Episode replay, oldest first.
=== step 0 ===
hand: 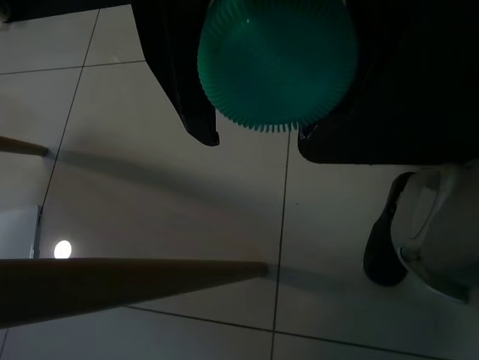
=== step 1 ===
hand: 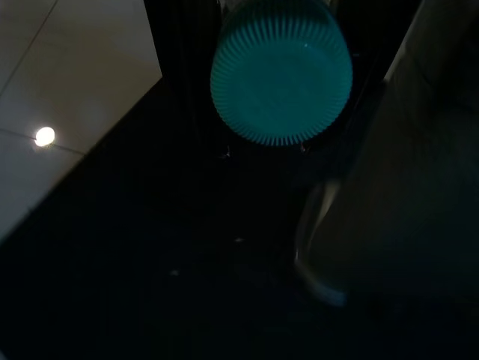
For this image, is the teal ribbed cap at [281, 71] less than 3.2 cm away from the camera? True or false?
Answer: False
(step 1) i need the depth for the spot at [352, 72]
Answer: 7.3 cm
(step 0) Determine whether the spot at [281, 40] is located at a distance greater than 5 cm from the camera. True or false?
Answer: True
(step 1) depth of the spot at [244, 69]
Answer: 6.6 cm
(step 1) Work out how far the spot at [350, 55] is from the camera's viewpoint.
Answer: 7.0 cm
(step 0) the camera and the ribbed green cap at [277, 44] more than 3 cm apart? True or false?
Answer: True
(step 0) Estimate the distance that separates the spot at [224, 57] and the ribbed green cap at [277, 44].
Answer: 1.1 cm
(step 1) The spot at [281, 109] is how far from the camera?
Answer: 7.1 cm
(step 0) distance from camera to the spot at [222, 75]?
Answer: 7.1 cm
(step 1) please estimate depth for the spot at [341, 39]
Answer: 6.5 cm
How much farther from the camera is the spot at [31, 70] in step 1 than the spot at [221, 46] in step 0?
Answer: 75.5 cm
